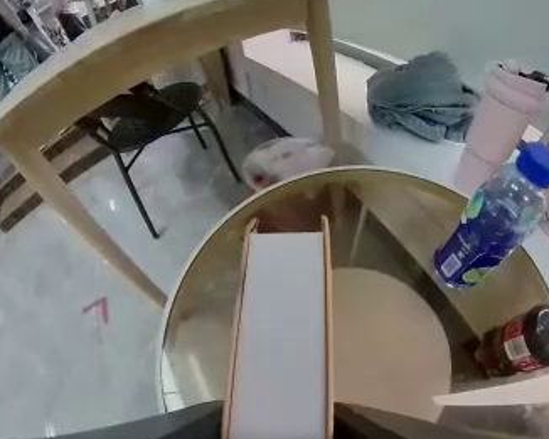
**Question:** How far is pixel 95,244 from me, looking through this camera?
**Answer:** about 0.538 m

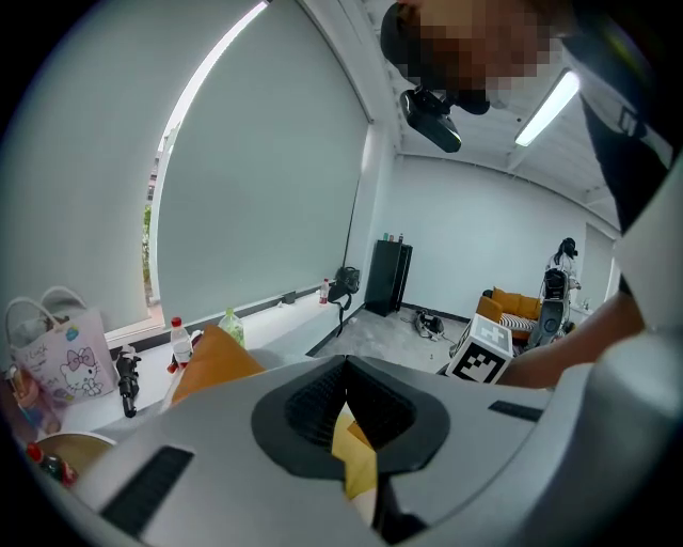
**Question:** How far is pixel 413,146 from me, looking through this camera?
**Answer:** about 2.159 m

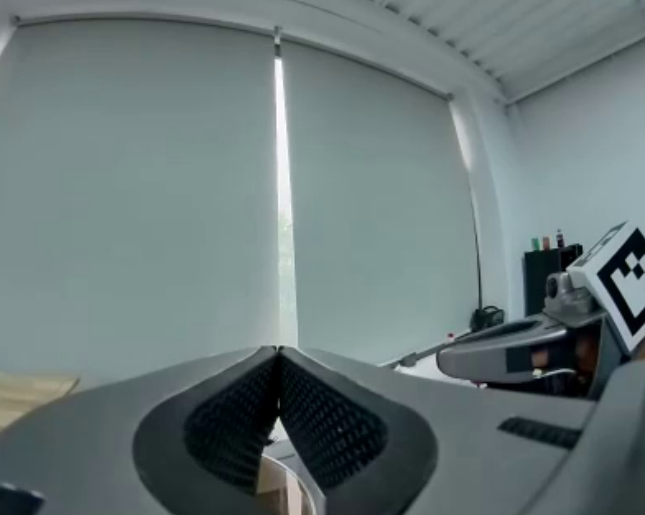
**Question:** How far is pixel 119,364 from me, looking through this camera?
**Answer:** about 0.819 m

